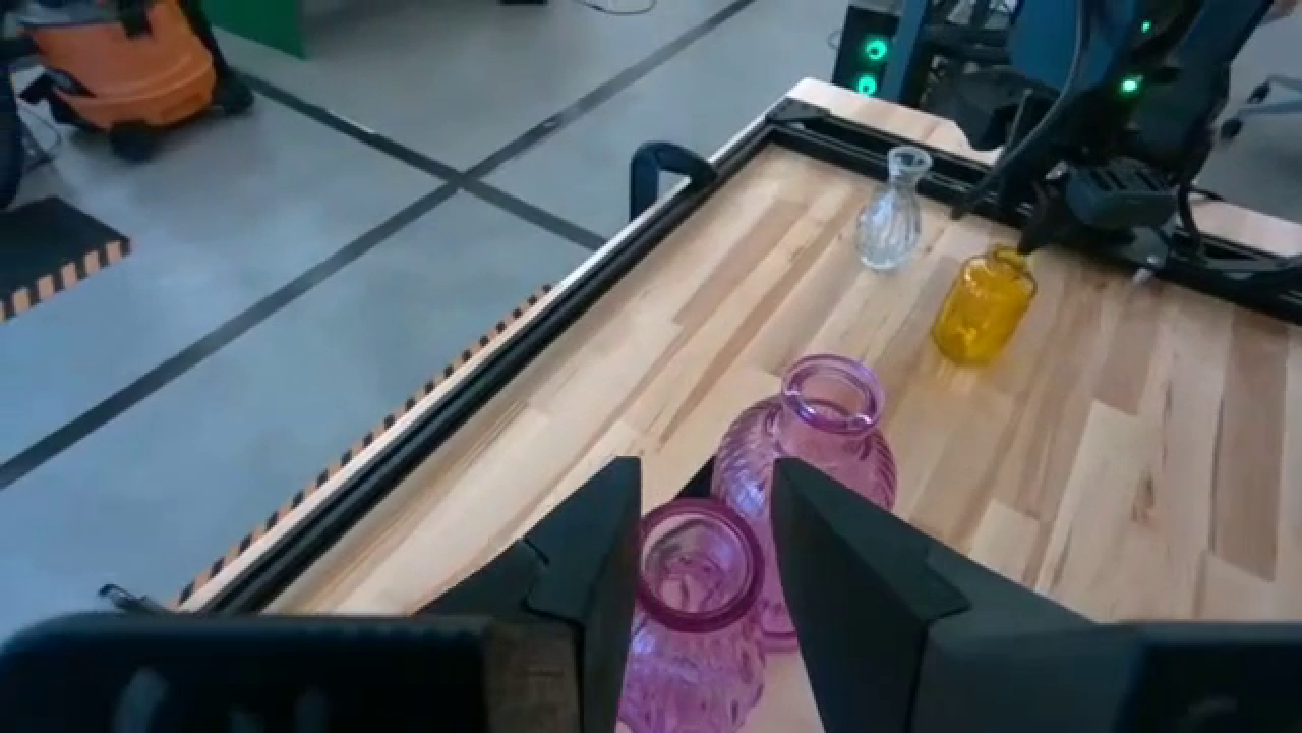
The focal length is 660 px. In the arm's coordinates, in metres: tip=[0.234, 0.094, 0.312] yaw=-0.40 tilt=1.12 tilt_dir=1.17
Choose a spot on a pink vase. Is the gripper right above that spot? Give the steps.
Pink vase: pixel (688, 591)
Spot straight below the gripper: (695, 655)
Error right in the image: about -0.001 m
Error up in the image: about 0.016 m
Image right, in the arm's axes = (cos(yaw), sin(yaw)) = (cos(-0.40), sin(-0.40)) = (0.921, -0.389)
Image up, in the arm's axes = (-sin(yaw), cos(yaw)) = (0.389, 0.921)
Move = error right * image right + error up * image up = -0.001 * (0.921, -0.389) + 0.016 * (0.389, 0.921) = (0.005, 0.015) m
New position = tip + move = (0.234, 0.094) + (0.005, 0.015) = (0.239, 0.109) m
Distance to move = sqrt(0.005^2 + 0.015^2) = 0.016 m
Lined up (within 0.02 m)? 0.016 < 0.02, so yes
